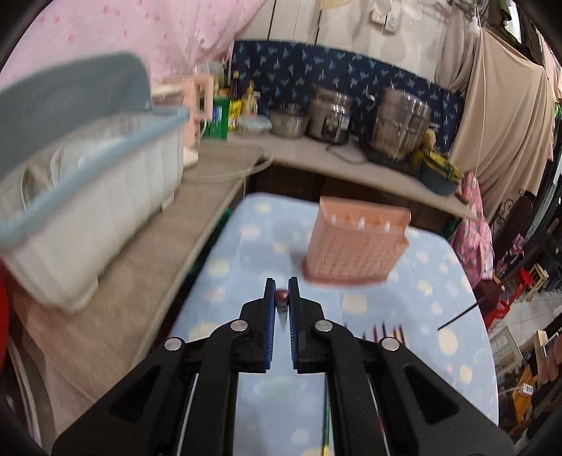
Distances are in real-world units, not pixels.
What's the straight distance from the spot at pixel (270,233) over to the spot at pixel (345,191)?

Approximately 20.2 in.

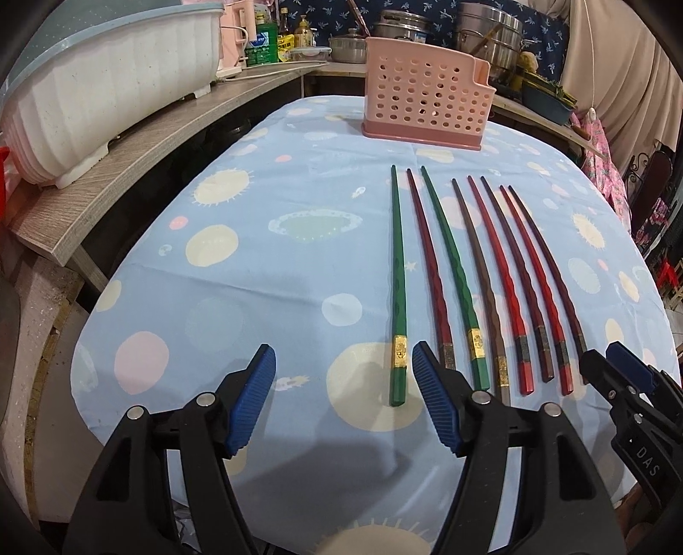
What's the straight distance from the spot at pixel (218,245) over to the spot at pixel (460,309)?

Approximately 7.3 in.

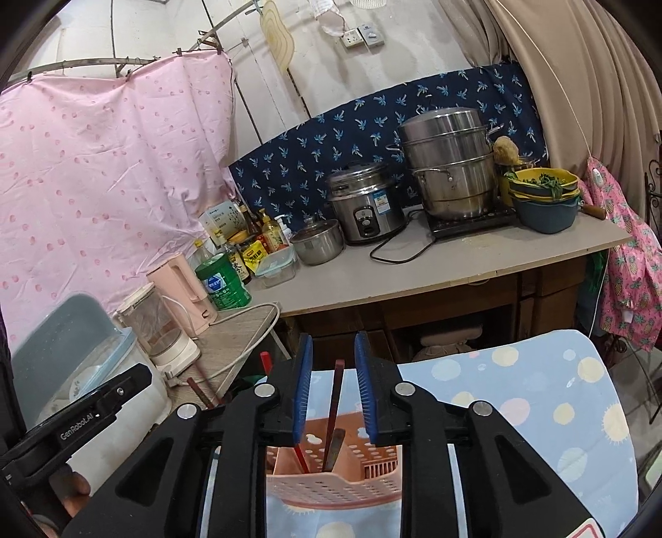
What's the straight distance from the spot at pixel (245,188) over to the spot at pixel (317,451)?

Approximately 48.2 in.

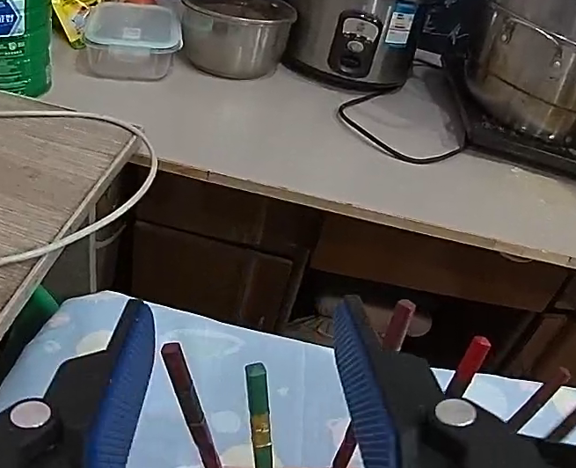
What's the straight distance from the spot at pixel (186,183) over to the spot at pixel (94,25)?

Approximately 11.0 in.

